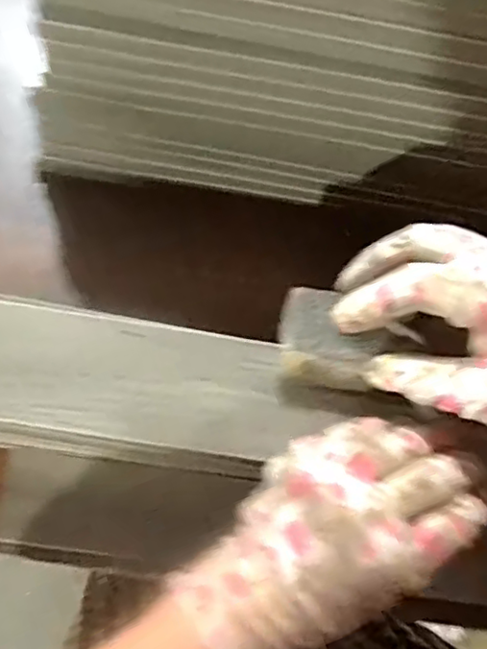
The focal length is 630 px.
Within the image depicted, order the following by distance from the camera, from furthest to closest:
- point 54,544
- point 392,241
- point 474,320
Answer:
point 54,544
point 392,241
point 474,320

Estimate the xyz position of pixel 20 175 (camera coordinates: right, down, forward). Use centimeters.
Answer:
(-18.3, -12.2, 49.5)

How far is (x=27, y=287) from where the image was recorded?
0.467 metres

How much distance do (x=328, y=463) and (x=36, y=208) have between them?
1.053 feet

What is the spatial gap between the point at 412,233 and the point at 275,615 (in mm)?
188

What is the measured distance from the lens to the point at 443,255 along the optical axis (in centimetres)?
28.9

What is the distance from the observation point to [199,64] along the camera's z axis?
1.191 feet

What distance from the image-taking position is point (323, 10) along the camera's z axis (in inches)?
12.83

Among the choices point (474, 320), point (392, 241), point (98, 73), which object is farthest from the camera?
point (98, 73)

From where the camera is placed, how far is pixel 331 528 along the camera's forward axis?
281mm

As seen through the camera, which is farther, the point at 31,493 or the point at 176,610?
the point at 31,493

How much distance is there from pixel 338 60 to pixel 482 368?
190 mm

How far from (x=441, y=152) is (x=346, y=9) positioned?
0.416ft

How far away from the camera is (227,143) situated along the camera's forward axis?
1.498ft

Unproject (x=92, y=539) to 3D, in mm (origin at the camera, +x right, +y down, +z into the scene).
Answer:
(-106, 150, 433)

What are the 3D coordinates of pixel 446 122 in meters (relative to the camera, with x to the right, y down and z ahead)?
(0.122, -0.123, 0.390)

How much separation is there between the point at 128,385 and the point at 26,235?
0.218 meters

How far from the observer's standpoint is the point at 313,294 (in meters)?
0.339

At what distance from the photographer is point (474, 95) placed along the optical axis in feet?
1.212

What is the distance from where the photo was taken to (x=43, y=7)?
324mm

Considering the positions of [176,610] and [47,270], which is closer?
[176,610]

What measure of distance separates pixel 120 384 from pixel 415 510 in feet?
0.502

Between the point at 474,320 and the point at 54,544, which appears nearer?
the point at 474,320
